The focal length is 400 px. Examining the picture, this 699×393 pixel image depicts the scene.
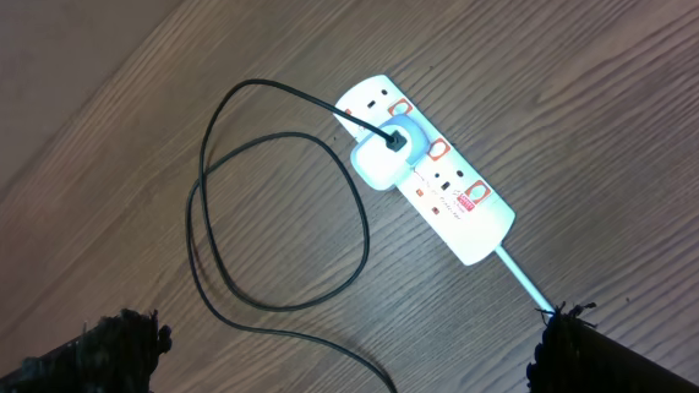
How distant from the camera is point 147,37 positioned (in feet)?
1.659

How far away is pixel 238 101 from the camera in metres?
0.464

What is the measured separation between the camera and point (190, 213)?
47.5cm

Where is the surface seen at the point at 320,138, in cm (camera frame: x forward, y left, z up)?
(43.3, 3.2, 6.3)

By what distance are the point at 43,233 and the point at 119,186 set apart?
0.142m

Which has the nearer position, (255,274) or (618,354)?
(618,354)

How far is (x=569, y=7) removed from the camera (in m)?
0.367

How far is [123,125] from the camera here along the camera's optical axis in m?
0.510

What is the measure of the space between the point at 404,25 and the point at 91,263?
48.6 centimetres

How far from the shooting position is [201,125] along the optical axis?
0.476m

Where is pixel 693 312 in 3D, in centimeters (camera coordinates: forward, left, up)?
(33.2, -29.0, -9.8)

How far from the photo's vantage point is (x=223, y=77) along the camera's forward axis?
47.1 centimetres

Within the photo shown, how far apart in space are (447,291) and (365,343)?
0.329 feet

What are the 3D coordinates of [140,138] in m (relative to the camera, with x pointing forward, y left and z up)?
(0.501, 0.265, 0.073)

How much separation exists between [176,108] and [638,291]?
0.523 m

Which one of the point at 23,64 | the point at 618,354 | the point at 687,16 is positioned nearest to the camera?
the point at 618,354

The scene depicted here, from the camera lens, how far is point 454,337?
0.386m

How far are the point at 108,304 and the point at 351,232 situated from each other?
33.5cm

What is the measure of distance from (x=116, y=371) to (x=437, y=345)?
355mm

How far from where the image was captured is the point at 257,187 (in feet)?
1.482

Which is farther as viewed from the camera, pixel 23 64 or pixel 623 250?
pixel 23 64

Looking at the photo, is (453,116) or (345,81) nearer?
(453,116)

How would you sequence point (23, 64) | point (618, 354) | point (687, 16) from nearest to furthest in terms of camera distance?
1. point (618, 354)
2. point (687, 16)
3. point (23, 64)
